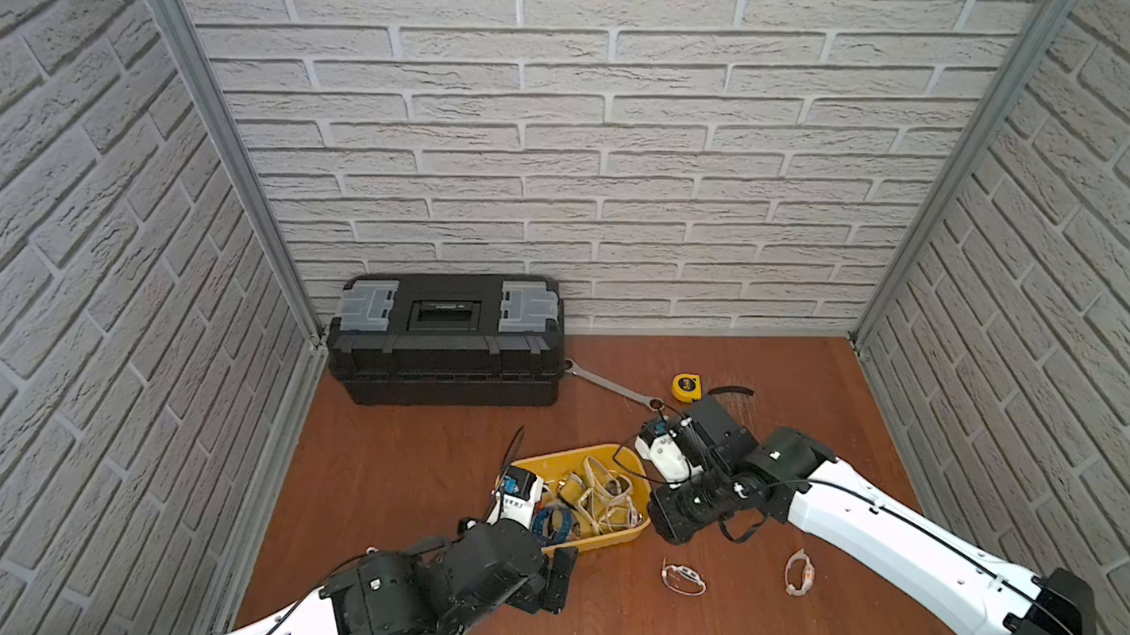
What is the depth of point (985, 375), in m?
0.91
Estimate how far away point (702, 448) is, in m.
0.62
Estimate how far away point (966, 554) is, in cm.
45.9
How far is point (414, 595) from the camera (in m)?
0.47
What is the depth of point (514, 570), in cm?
48.5
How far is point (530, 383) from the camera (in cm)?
101.6
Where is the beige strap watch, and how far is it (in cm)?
(609, 494), 95.4 cm
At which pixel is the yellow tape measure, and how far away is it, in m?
(686, 386), 1.110 m
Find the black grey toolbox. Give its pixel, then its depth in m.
(418, 339), 0.978 m
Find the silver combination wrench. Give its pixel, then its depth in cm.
(572, 367), 116.2 cm
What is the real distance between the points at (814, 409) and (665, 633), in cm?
53.5
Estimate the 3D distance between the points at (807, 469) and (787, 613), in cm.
43.9
